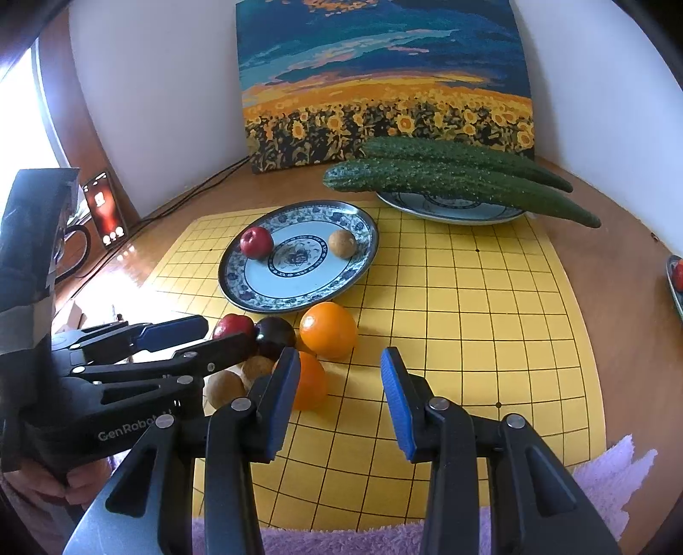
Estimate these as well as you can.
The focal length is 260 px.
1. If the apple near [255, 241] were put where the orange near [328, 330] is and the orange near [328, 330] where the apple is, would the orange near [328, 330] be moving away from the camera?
yes
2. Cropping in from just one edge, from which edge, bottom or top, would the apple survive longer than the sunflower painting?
top
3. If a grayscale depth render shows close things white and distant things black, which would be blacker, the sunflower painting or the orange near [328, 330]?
the sunflower painting
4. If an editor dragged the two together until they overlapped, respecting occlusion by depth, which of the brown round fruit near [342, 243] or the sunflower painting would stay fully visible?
the brown round fruit
